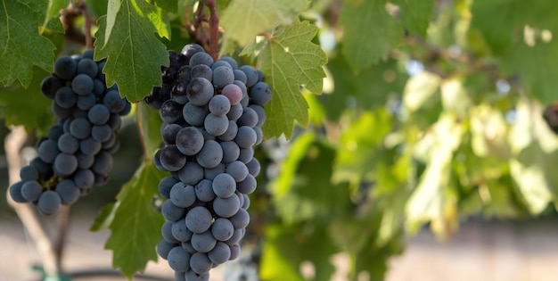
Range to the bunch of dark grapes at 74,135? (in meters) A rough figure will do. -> ~0.78 m
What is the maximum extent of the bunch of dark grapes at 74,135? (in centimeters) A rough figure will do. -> ~13 cm
